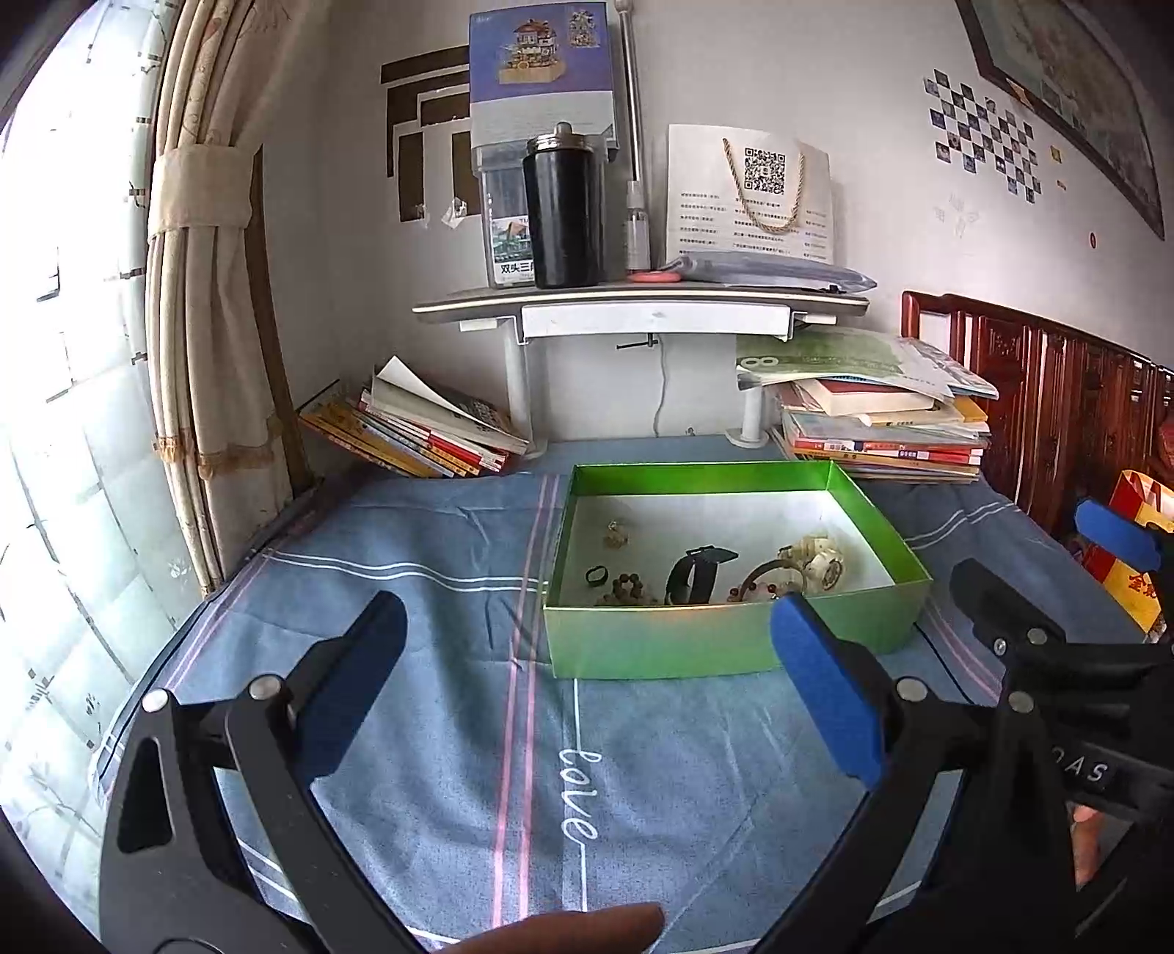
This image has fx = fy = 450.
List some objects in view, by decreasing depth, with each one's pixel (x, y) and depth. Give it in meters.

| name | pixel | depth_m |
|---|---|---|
| book | [392, 400] | 0.513 |
| book | [817, 427] | 0.480 |
| white paper bag | [730, 188] | 0.462 |
| green box | [641, 518] | 0.462 |
| book | [846, 354] | 0.452 |
| book | [941, 414] | 0.448 |
| book | [835, 397] | 0.437 |
| book | [963, 382] | 0.399 |
| black tumbler | [563, 187] | 0.362 |

